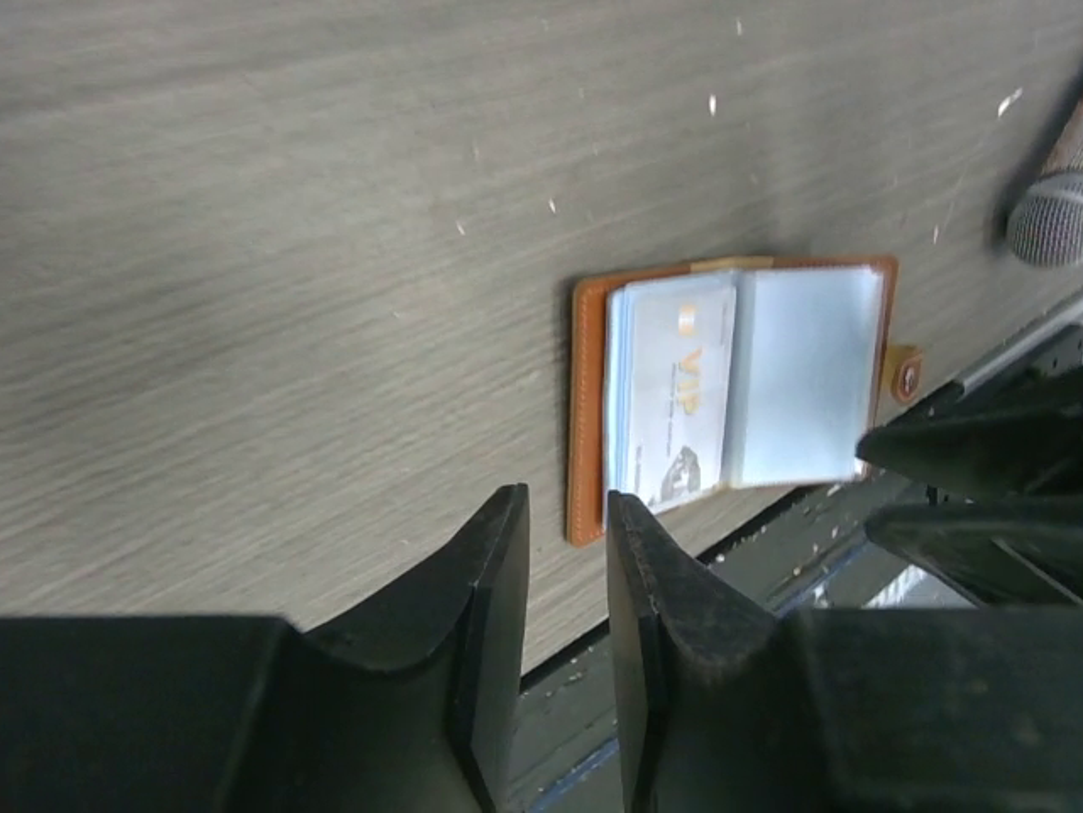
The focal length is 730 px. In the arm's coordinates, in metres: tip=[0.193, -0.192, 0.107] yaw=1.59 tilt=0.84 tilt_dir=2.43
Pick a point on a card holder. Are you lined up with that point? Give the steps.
Card holder: at (594, 288)
Going straight down, the gripper lands at: (377, 399)
Error right in the picture ≈ 0.077 m
Error up in the picture ≈ 0.030 m
Picture right, in the arm's axes = (cos(yaw), sin(yaw)) = (cos(1.59), sin(1.59)) = (-0.019, 1.000)
Picture up, in the arm's axes = (-sin(yaw), cos(yaw)) = (-1.000, -0.019)
Move = error right × picture right + error up × picture up = 0.077 × (-0.019, 1.000) + 0.030 × (-1.000, -0.019) = (-0.031, 0.076) m
Target = tip + move = (0.193, -0.192) + (-0.031, 0.076) = (0.162, -0.116) m
Length of the move = √((-0.031)² + 0.076²) = 0.082 m
Lined up (within 0.02 m)? 0.082 ≥ 0.02, so no
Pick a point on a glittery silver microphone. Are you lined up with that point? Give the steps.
Glittery silver microphone: at (1058, 227)
Going straight down, the gripper lands at: (377, 399)
Error right in the picture ≈ 0.381 m
Error up in the picture ≈ 0.045 m
Picture right, in the arm's axes = (cos(yaw), sin(yaw)) = (cos(1.59), sin(1.59)) = (-0.019, 1.000)
Picture up, in the arm's axes = (-sin(yaw), cos(yaw)) = (-1.000, -0.019)
Move = error right × picture right + error up × picture up = 0.381 × (-0.019, 1.000) + 0.045 × (-1.000, -0.019) = (-0.052, 0.380) m
Target = tip + move = (0.193, -0.192) + (-0.052, 0.380) = (0.141, 0.188) m
Length of the move = √((-0.052)² + 0.380²) = 0.384 m
Lined up (within 0.02 m)? 0.384 ≥ 0.02, so no
